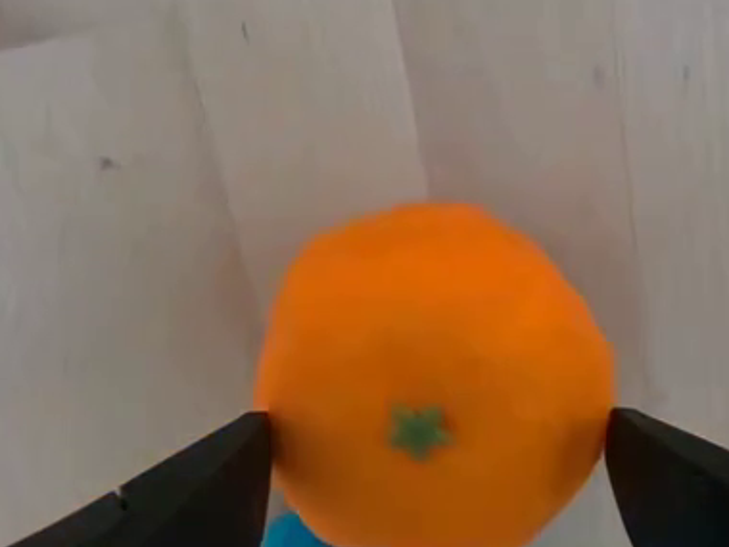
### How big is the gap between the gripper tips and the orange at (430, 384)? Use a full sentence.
From the fingertips, the distance to the orange at (430, 384) comes to 14 millimeters.

